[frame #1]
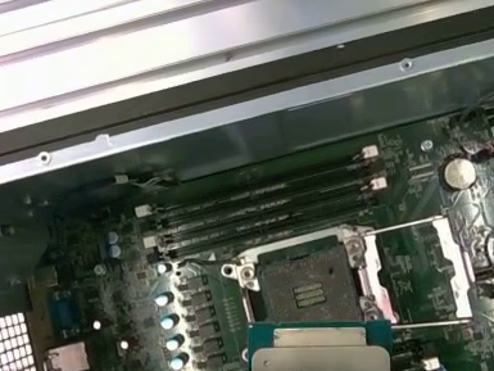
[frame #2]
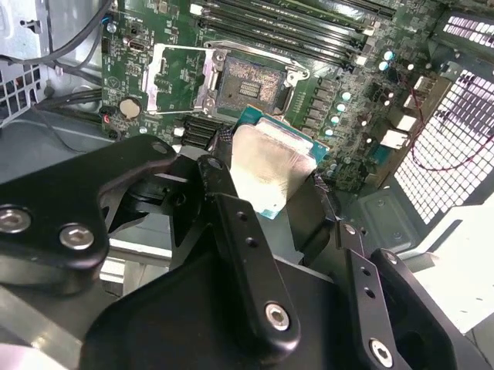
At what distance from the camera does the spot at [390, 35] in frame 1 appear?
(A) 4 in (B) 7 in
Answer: (B) 7 in
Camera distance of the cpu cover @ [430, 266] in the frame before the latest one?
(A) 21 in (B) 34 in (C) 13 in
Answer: (C) 13 in
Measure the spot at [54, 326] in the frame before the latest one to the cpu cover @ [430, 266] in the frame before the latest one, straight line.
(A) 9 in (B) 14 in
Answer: (A) 9 in
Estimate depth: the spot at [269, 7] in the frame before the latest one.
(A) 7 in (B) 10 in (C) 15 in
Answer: (C) 15 in
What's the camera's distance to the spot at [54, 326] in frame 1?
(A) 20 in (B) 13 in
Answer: (B) 13 in
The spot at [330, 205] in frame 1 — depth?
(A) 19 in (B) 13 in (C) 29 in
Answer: (B) 13 in
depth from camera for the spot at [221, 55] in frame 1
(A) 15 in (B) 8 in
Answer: (A) 15 in
